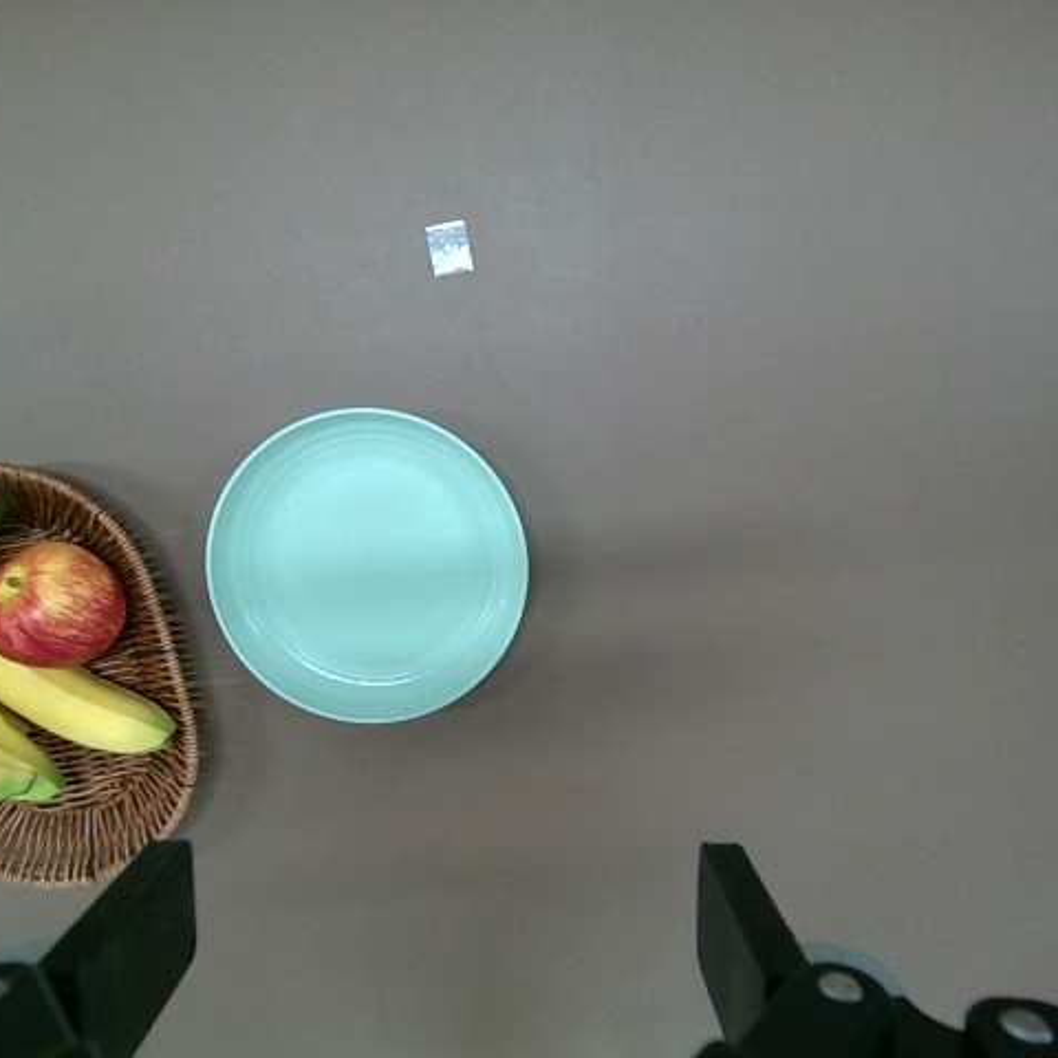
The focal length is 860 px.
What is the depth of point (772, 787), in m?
0.573
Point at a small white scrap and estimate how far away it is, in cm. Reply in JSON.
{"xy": [448, 247], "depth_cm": 51.2}
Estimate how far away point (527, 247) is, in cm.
51.2
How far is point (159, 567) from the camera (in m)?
0.549
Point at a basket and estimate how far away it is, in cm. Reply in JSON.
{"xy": [122, 796], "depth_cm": 56.6}
